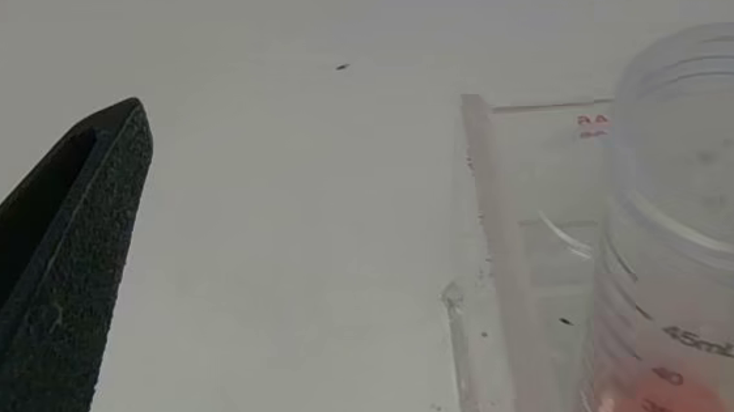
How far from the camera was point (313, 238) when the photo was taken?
24.2 centimetres

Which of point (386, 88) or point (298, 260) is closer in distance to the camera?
point (298, 260)

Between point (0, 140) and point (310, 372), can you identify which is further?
point (0, 140)

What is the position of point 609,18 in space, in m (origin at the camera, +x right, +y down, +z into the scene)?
(0.087, -0.068, 0.296)

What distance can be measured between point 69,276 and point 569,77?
0.215 meters

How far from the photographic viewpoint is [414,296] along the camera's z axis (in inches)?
8.92

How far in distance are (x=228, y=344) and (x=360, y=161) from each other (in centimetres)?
7.0

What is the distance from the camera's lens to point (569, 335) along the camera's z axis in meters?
0.214

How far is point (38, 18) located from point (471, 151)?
0.171 m

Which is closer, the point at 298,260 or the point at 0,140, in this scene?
the point at 298,260

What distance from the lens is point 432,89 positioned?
0.914ft

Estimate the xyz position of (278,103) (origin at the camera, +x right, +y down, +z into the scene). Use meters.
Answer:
(-0.029, -0.034, 0.278)

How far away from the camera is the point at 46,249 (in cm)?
9.1

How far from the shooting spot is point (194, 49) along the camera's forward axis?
299 mm

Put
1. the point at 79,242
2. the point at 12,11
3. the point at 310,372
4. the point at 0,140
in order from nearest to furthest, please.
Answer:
1. the point at 79,242
2. the point at 310,372
3. the point at 0,140
4. the point at 12,11

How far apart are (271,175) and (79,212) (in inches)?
6.38

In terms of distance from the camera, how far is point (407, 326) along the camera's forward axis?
221mm

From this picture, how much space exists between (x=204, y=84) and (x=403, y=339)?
120 millimetres

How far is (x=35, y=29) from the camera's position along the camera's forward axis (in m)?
0.311

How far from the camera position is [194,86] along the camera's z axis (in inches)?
11.28

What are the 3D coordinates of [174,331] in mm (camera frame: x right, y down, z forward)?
(-50, 32, 225)

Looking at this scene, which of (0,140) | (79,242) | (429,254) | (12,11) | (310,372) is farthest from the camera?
(12,11)

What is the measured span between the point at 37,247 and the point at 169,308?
5.54 inches
